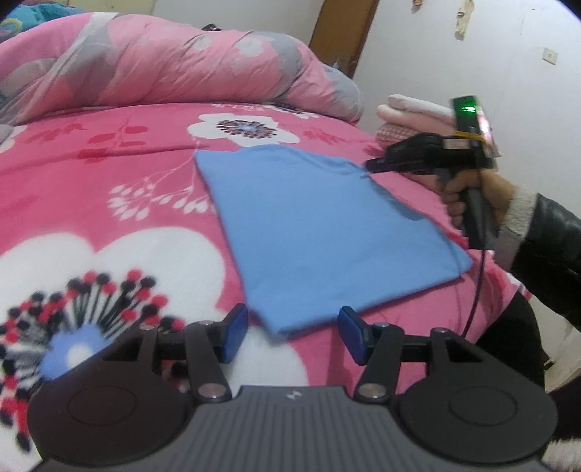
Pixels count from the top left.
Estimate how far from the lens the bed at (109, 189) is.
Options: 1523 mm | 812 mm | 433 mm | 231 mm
231 mm
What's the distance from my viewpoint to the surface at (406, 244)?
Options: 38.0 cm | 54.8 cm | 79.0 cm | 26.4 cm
26.4 cm
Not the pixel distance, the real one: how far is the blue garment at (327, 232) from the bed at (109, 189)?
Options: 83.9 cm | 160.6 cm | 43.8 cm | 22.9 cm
22.9 cm
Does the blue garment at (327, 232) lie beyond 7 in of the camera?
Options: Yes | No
Yes
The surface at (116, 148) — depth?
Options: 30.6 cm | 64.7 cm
30.6 cm
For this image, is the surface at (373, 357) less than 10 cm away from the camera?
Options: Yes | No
Yes
